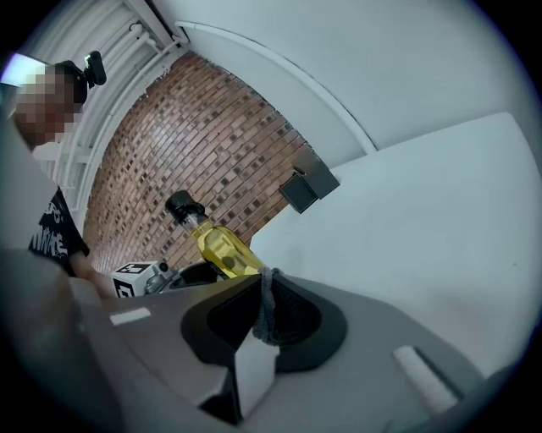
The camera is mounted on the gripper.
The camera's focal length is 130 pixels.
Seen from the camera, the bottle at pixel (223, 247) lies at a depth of 115 mm.
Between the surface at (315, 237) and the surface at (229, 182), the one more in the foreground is the surface at (315, 237).
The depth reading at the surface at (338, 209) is 266 mm.
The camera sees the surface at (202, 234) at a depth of 115 mm.
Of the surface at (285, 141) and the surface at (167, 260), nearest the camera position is the surface at (285, 141).
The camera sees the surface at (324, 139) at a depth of 559 mm.
